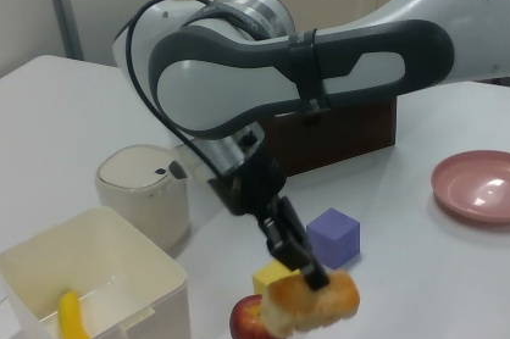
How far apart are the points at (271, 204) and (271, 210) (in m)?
0.010
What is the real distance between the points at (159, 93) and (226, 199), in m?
0.191
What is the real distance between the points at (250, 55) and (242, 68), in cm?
1.3
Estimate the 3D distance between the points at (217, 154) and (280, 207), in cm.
10.5
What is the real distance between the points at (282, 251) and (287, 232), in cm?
3.1
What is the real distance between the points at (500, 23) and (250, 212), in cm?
32.8
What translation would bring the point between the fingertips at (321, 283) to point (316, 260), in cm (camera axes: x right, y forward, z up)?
-0.7, -1.2, 2.8
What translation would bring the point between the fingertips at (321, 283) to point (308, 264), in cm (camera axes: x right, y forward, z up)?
-1.7, -2.5, 2.6
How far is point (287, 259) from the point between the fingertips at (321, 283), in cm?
8.4
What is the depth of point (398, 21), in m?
0.579
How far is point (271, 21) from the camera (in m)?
0.692
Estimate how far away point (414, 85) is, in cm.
59.4
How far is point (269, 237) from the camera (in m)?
0.810
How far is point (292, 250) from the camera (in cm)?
77.5
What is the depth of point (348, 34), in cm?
58.7
